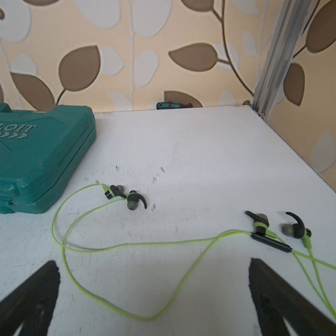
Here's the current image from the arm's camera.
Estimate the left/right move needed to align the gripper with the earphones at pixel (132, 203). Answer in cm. Left: 2.4cm
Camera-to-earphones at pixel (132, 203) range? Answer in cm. 24.1cm
